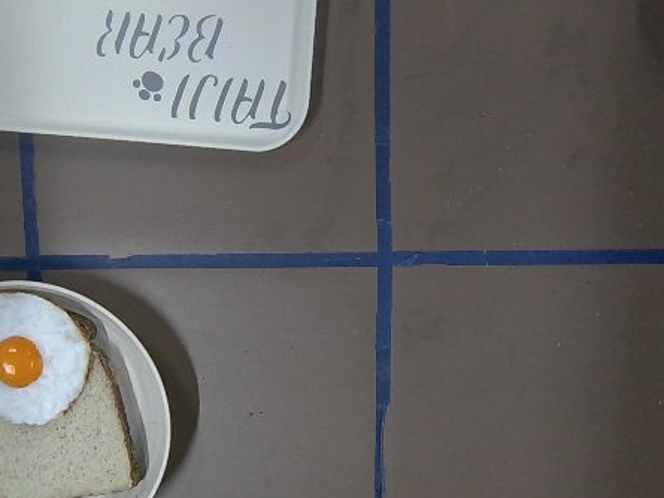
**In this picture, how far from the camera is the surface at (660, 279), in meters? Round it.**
0.47 m

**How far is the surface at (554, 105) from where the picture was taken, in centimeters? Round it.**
46 cm

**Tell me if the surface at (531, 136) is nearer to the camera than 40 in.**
yes

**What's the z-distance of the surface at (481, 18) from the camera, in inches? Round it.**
18 in

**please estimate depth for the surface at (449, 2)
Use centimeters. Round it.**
46 cm

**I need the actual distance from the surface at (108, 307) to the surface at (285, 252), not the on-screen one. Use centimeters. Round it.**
13 cm

